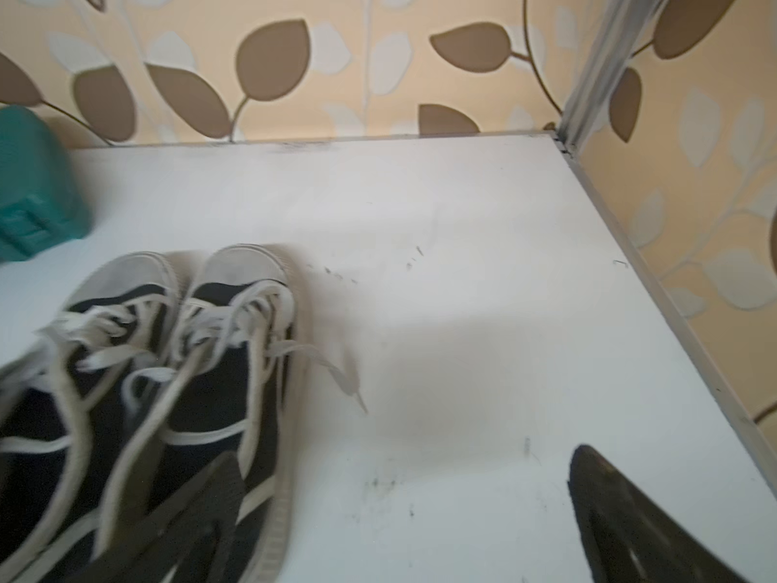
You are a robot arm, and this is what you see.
The black canvas shoe at (62, 442) is on the left or the right of the end effector?

left

whats the distance to the green tool case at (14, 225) from the gripper fingers

0.429 m

How far should I advance the hand so its fingertips are level with the black canvas shoe at (62, 442)?

0.066 m

